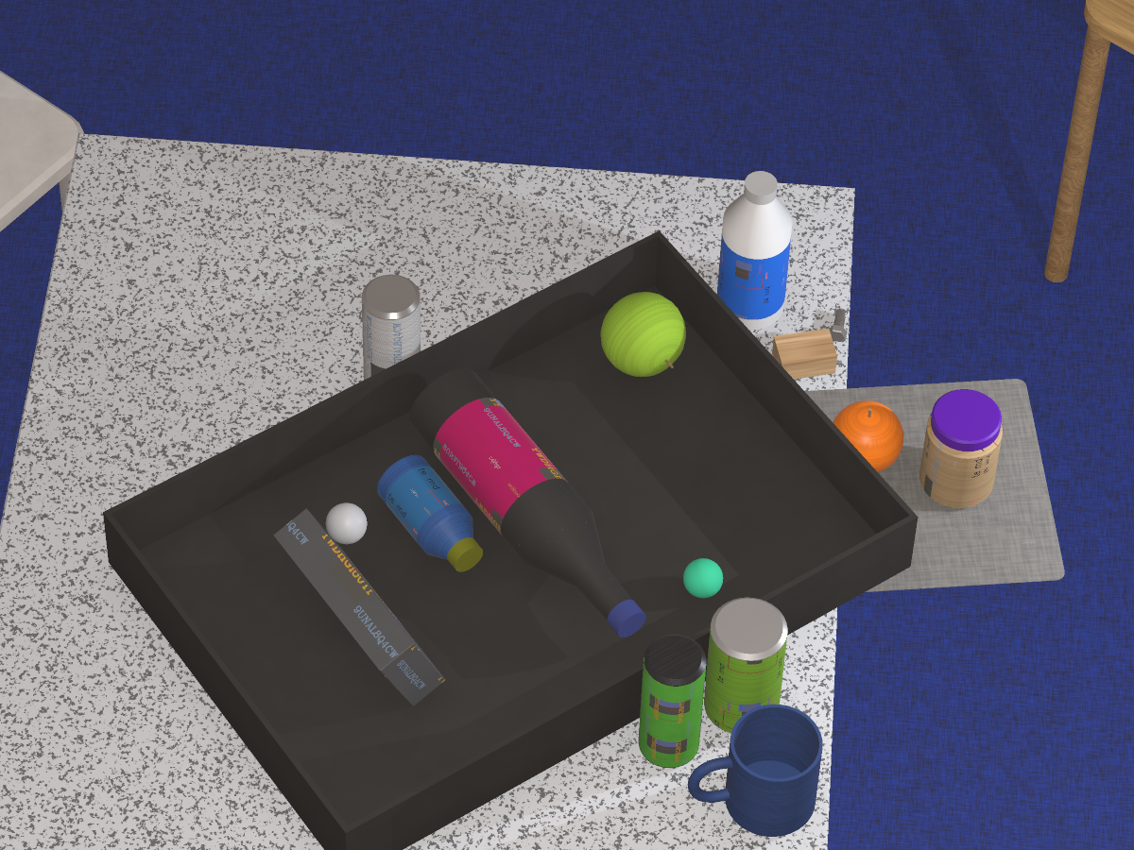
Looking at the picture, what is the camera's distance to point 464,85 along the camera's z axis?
16.687 ft

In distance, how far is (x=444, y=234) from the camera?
155.06 inches

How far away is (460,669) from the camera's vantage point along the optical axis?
362.4cm

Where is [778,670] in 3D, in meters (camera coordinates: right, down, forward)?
(0.181, 0.210, 3.531)

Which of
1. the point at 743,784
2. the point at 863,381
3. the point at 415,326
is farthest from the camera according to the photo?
the point at 863,381

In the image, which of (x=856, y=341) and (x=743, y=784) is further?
(x=856, y=341)

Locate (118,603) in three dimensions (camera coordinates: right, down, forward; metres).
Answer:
(-0.399, 0.159, 3.663)

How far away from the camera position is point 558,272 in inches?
154.03

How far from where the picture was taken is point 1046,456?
4.749 metres

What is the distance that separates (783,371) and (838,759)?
85.1cm

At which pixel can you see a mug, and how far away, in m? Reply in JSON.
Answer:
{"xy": [767, 771], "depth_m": 3.564}

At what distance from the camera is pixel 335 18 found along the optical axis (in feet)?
16.901

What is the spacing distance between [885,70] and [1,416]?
1.193 metres

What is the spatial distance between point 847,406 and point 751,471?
10.6 cm

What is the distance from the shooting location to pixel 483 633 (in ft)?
11.969

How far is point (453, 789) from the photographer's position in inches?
137.36

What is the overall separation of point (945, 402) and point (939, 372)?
44.45 inches

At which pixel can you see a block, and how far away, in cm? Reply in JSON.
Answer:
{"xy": [806, 353], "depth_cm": 382.5}

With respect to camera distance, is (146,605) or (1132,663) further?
(1132,663)
